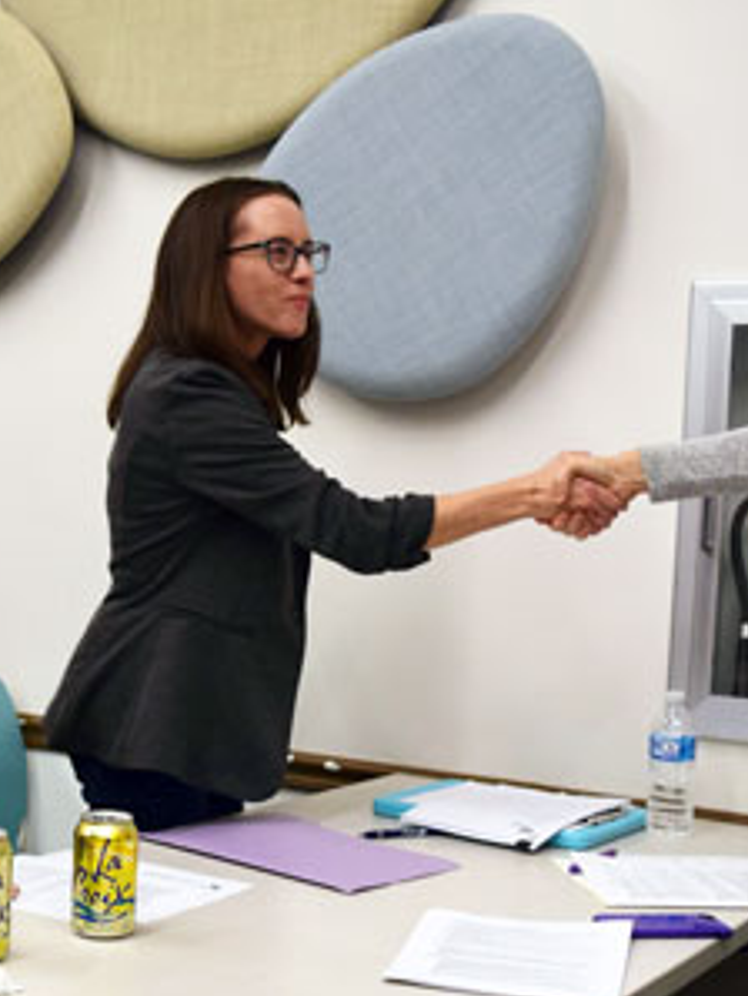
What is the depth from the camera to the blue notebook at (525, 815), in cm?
195.5
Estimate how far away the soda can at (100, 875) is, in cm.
136.0
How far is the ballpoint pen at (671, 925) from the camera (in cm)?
148.1
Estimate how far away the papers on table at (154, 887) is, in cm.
154.3
